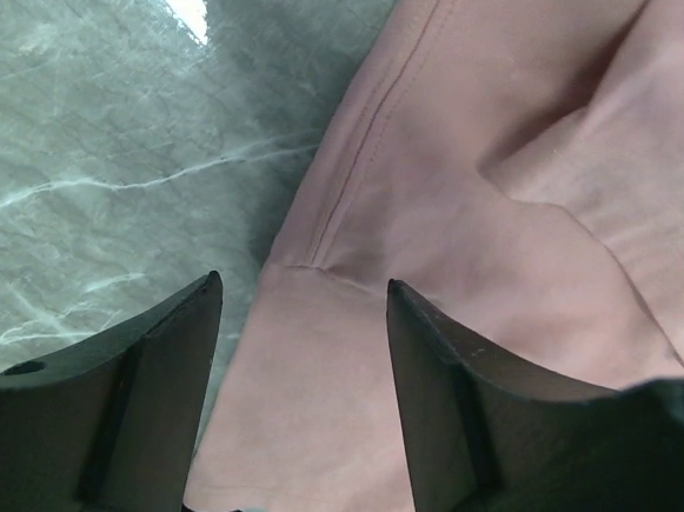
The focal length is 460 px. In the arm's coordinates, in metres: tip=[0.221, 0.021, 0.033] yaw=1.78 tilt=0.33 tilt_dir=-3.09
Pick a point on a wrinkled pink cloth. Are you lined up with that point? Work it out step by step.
Wrinkled pink cloth: pixel (506, 164)
Spot straight below the gripper: (302, 240)
Error right in the image ≈ 0.066 m
Error up in the image ≈ 0.036 m
Image right, in the arm's axes = (cos(yaw), sin(yaw)) = (cos(1.78), sin(1.78)) = (-0.208, 0.978)
Image up, in the arm's axes = (-sin(yaw), cos(yaw)) = (-0.978, -0.208)
Move = error right × image right + error up × image up = 0.066 × (-0.208, 0.978) + 0.036 × (-0.978, -0.208) = (-0.049, 0.057) m
Target = tip + move = (0.221, 0.021) + (-0.049, 0.057) = (0.172, 0.078) m
Length of the move = √((-0.049)² + 0.057²) = 0.075 m
Lined up (within 0.02 m)? 0.075 ≥ 0.02, so no
